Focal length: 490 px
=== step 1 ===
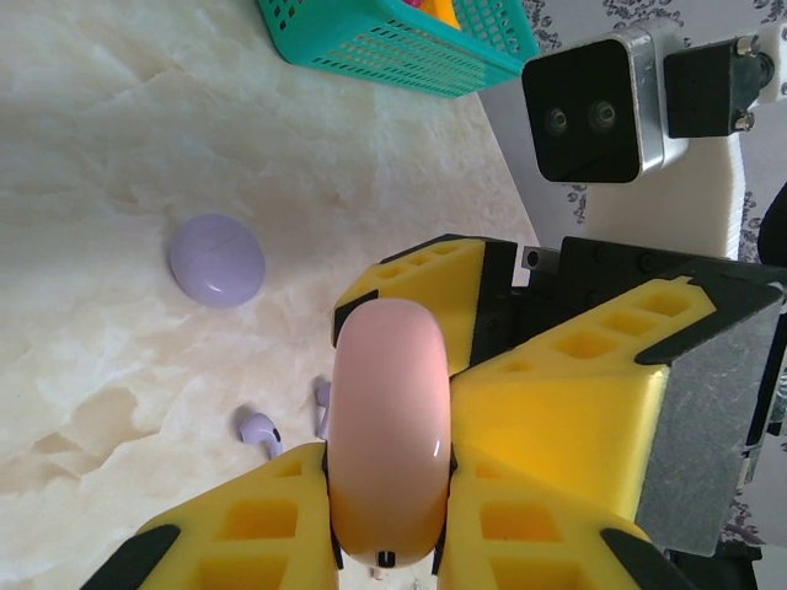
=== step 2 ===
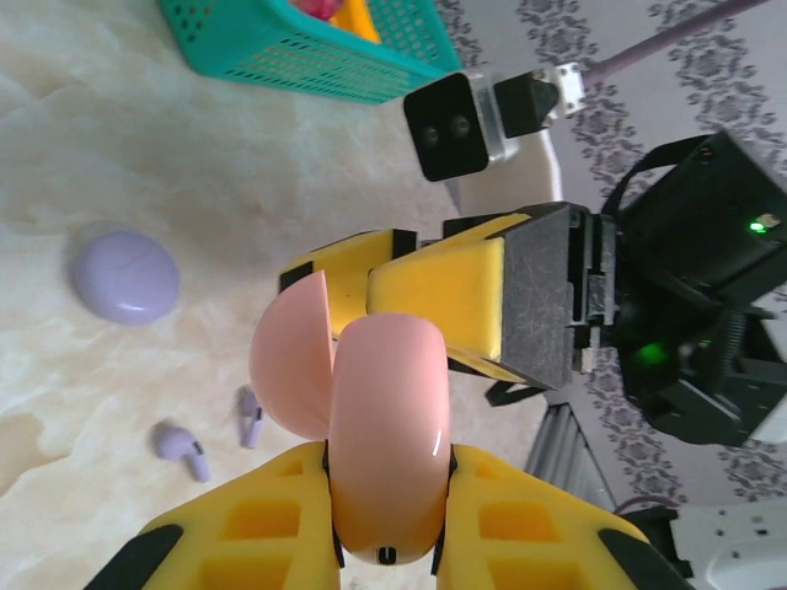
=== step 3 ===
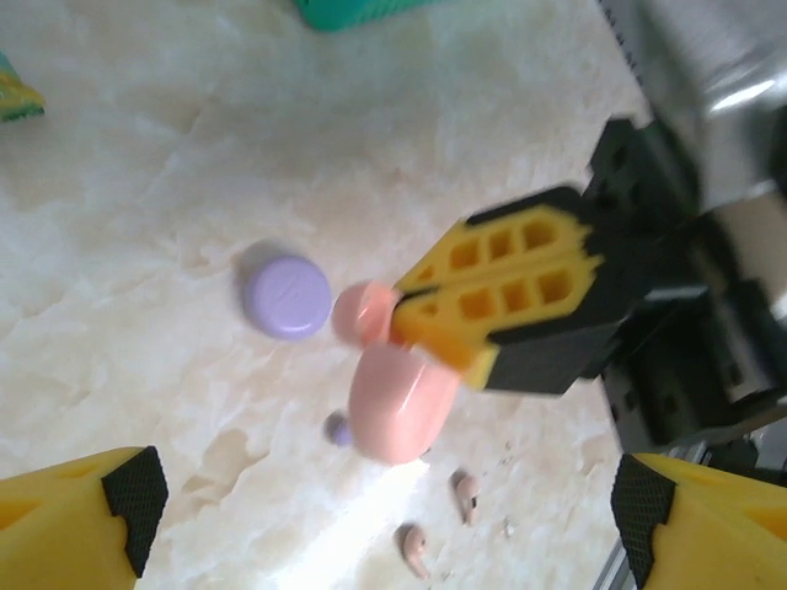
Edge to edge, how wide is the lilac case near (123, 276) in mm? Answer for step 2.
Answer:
About 48mm
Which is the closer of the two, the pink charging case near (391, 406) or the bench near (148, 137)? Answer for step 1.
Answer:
The pink charging case
